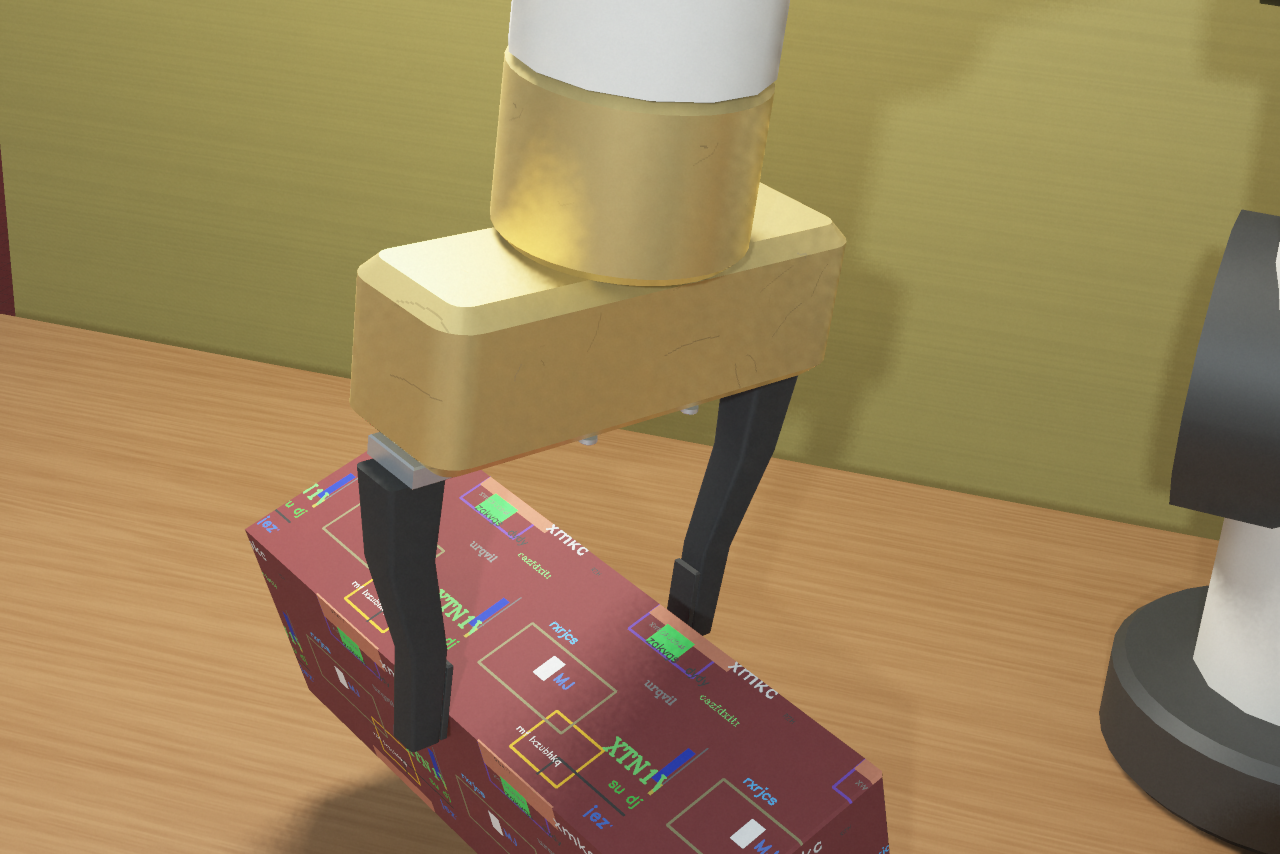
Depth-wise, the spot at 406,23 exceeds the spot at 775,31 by 0.59 m.
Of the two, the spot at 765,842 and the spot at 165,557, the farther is the spot at 165,557.
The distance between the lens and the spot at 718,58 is 0.41 m.
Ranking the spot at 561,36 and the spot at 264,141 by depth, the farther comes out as the spot at 264,141.
